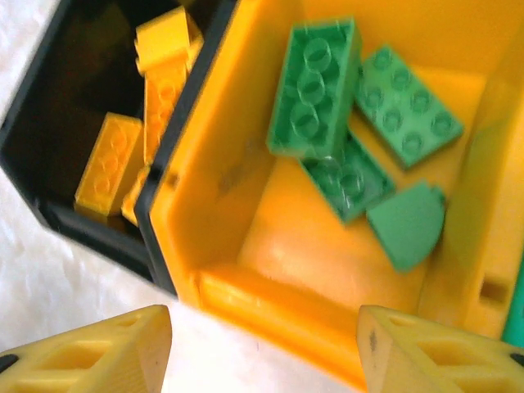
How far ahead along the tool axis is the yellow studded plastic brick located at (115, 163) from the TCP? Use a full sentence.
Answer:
Projected onto the approach axis, the distance from the fingertips to the yellow studded plastic brick located at (115, 163) comes to 13.7cm.
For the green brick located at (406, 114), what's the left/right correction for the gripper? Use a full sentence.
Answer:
Taken left-right from the claw, the green brick located at (406, 114) is located 7.3cm to the right.
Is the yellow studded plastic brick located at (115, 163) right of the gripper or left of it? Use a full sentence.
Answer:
To bring the tool in line with the yellow studded plastic brick located at (115, 163), nudge it left.
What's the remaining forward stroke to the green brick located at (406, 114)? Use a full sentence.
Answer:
Along the gripper's pointing direction, the green brick located at (406, 114) lies ahead of the fingertips by 9.6cm.
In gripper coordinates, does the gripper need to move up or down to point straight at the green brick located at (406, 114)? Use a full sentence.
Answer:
In the tool frame, the vertical direction toward the green brick located at (406, 114) is up.
